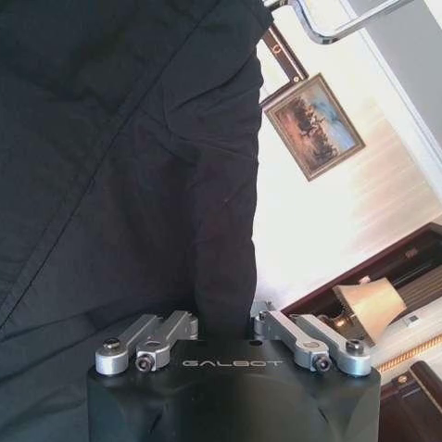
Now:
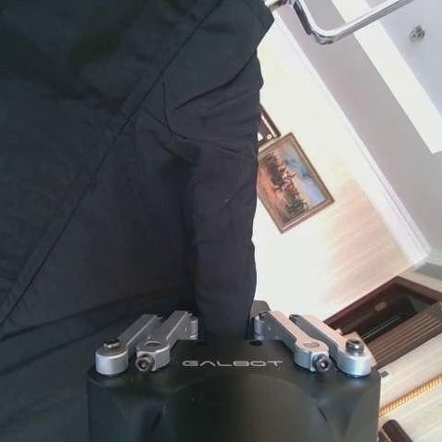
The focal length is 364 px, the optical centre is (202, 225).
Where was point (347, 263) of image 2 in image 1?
[378, 210]
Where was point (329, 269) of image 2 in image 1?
[358, 216]
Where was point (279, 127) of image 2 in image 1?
[306, 68]
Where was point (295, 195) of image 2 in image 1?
[323, 141]
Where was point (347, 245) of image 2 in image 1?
[378, 191]
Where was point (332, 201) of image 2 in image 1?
[362, 146]
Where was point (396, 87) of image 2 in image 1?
[440, 13]
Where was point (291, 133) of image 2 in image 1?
[320, 74]
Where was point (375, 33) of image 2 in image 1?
out of view
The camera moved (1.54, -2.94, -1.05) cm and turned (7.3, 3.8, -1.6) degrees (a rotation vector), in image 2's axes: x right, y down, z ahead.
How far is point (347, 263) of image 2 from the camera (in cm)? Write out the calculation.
Match in image 1: (378, 210)
Lens distortion: small
Corrected for the turn = (378, 210) rotated by (-7.3, -3.8, 1.6) degrees = (349, 261)
Shift in x = 349 - 347 = 2 px, too small to triangulate
Depth by eye ~ 363.0 cm
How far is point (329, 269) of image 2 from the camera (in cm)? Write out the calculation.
Match in image 1: (358, 216)
Lens distortion: small
Corrected for the turn = (358, 216) rotated by (-7.3, -3.8, 1.6) degrees = (330, 266)
Shift in y = 266 - 269 = -3 px, too small to triangulate
Depth by eye ~ 364.5 cm
